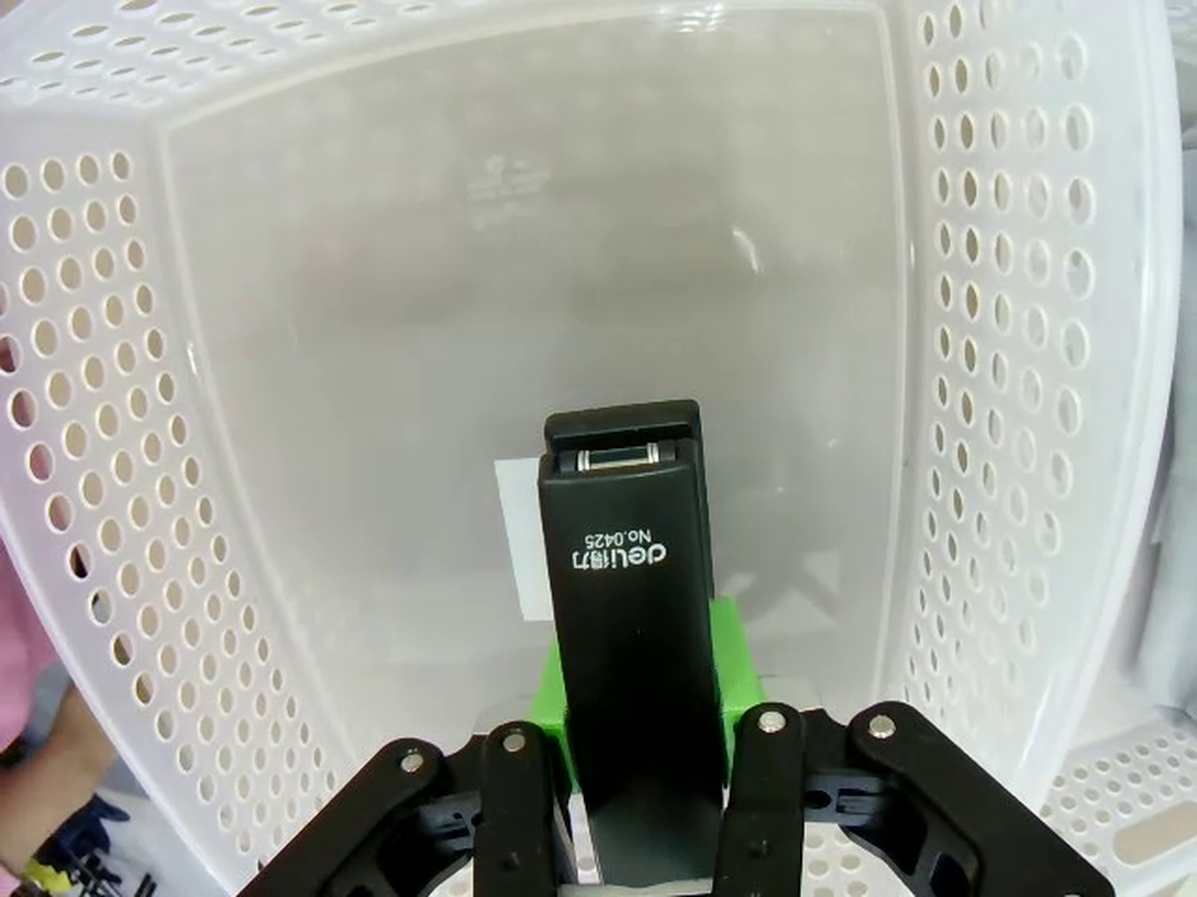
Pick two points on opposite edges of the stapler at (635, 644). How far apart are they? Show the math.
Real size ≈ 2.6 cm
Opposite edges: (560, 651), (711, 638)
Size in the image = √((711 − 560)² + (651 − 638)²) = 152 px
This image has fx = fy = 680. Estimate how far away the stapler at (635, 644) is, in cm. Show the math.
Distance from the camera = focal length × real size / size in the image = 680 × 2.6 / 152 = 11.6 cm
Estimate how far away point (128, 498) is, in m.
0.134
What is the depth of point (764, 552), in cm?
17.8
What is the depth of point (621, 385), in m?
0.161
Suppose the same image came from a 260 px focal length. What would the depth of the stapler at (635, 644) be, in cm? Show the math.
Distance from the camera = focal length × real size / size in the image = 260 × 2.6 / 152 = 4.4 cm
